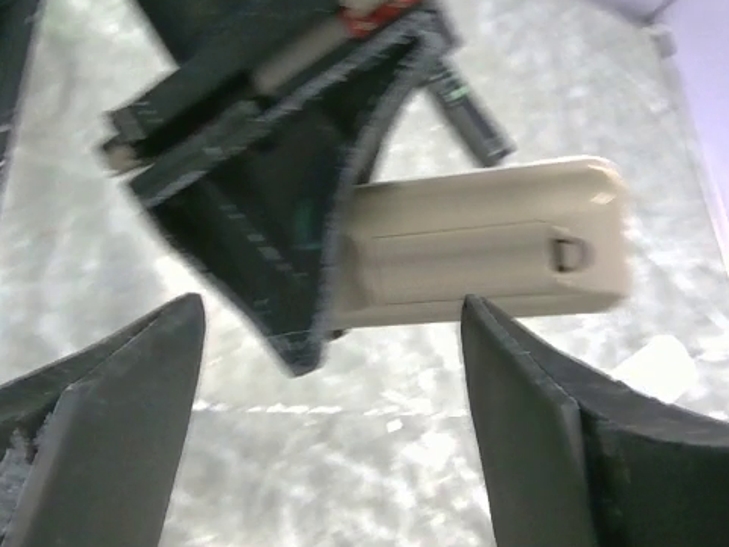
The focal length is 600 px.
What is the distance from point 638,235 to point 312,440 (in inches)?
16.49

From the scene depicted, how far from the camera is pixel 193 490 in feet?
1.10

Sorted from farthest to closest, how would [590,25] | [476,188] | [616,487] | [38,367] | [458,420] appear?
[590,25]
[458,420]
[38,367]
[476,188]
[616,487]

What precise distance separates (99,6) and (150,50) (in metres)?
0.05

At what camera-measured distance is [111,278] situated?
0.35 metres

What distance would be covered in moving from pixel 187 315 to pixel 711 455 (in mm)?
113

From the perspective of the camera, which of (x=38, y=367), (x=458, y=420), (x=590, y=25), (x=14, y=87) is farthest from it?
(x=590, y=25)

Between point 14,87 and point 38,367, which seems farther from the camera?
point 14,87

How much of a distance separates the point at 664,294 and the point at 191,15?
57.2 cm

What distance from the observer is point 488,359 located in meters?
0.12

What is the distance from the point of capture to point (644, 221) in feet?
2.06

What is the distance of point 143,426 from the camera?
0.362 feet

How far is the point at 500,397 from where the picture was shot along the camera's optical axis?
0.11 m

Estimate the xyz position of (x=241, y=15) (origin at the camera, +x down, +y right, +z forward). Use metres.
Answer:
(-0.068, -0.033, 0.153)

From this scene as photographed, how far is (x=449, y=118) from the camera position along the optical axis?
0.53m

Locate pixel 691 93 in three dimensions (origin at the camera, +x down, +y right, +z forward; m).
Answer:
(-0.237, 0.429, 0.773)

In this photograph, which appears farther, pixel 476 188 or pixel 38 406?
pixel 476 188

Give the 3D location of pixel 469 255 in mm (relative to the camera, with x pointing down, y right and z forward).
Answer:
(-6, 32, 184)

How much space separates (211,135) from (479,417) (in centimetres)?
10.0

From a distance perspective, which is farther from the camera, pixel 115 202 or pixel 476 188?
pixel 115 202

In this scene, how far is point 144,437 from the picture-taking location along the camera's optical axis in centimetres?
11.2

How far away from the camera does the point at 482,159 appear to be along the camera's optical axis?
0.53 metres

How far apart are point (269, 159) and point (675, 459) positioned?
0.14 metres
